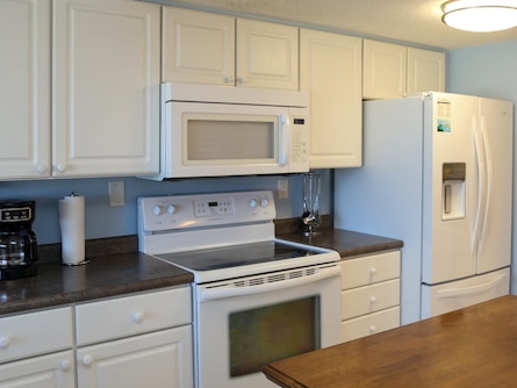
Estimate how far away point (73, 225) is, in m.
2.523
